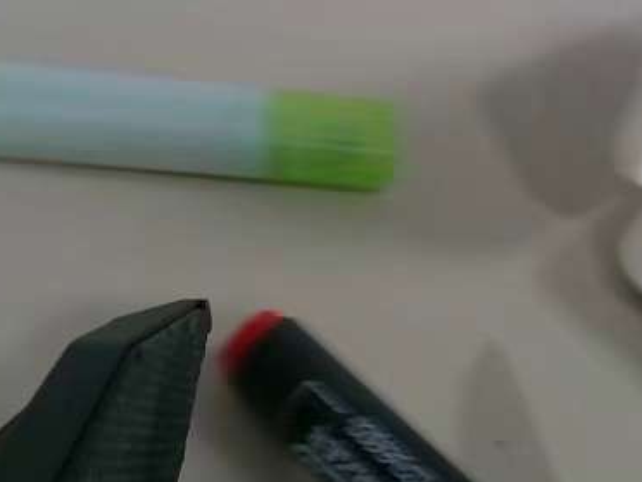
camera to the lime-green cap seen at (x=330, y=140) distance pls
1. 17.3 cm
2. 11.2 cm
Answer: 1. 17.3 cm
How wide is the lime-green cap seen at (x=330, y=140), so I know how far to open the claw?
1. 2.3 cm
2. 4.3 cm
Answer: 1. 2.3 cm
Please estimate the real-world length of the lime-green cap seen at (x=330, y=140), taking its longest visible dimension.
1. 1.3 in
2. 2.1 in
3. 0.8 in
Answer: 1. 1.3 in
